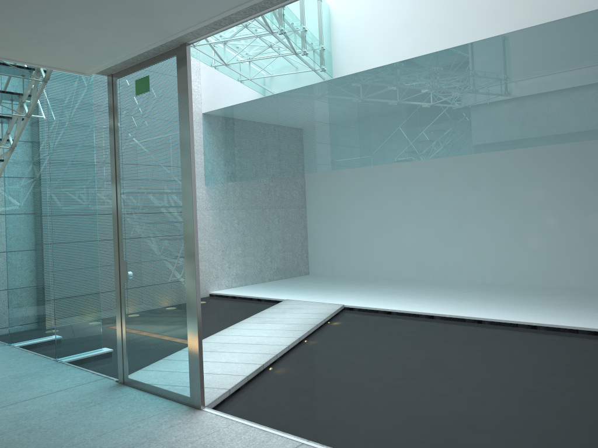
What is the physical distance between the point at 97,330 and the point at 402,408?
2.12 metres

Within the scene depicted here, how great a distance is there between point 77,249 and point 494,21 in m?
4.15

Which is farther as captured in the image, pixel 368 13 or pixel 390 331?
pixel 368 13

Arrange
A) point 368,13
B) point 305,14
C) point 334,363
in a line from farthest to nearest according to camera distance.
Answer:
point 368,13 > point 305,14 > point 334,363

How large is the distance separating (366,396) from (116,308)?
1707mm

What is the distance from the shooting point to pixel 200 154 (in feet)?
24.9

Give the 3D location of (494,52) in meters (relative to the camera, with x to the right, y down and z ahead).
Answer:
(1.83, -1.44, 4.84)

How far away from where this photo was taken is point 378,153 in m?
5.69

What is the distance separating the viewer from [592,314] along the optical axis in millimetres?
4884

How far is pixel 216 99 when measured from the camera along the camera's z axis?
7443mm

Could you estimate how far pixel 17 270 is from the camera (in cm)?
452

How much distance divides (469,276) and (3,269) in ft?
19.0

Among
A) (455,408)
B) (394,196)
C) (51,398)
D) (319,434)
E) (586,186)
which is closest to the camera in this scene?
(319,434)

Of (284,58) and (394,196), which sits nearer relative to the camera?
(284,58)

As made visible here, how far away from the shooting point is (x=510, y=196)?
23.0ft

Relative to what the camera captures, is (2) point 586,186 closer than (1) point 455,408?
No

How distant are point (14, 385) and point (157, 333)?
3.86 feet

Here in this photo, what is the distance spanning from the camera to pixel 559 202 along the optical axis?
661 cm

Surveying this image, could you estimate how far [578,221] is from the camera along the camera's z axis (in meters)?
6.46

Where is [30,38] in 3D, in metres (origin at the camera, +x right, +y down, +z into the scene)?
(-1.36, -0.85, 2.62)

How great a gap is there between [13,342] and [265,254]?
4.42m

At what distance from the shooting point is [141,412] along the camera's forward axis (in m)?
2.86

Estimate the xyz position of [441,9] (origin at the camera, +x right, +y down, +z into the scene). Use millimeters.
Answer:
(1428, -1967, 5177)
